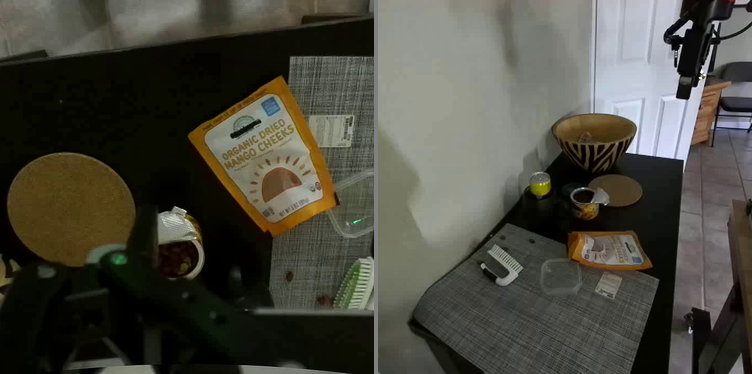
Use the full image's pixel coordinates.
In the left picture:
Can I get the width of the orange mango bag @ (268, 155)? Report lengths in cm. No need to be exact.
That'd be about 14 centimetres.
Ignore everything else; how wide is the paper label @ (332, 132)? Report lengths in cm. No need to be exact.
It measures about 6 centimetres.
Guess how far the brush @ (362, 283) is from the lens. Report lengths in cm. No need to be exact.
The camera is 60 centimetres from the brush @ (362, 283).
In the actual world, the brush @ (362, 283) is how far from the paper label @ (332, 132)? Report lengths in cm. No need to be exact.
approx 24 centimetres
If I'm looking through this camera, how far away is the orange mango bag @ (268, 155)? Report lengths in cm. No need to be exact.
54 centimetres from the camera.
